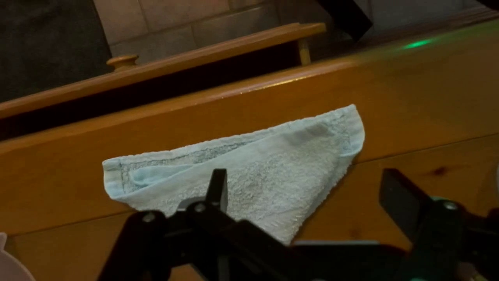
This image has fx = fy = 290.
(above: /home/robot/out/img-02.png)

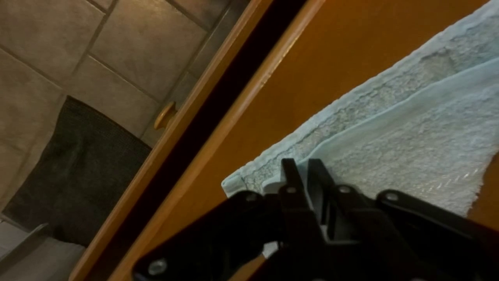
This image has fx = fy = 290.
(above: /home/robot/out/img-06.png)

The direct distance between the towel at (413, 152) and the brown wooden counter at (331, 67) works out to 0.079 metres.
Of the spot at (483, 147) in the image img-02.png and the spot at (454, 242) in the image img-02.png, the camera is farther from the spot at (483, 147) in the image img-02.png.
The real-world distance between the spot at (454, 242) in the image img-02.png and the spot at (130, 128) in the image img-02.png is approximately 0.233 metres.
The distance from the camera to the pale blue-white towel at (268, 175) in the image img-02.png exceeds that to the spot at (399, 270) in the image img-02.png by 0.171 metres.
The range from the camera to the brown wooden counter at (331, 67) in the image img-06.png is 0.177 metres.
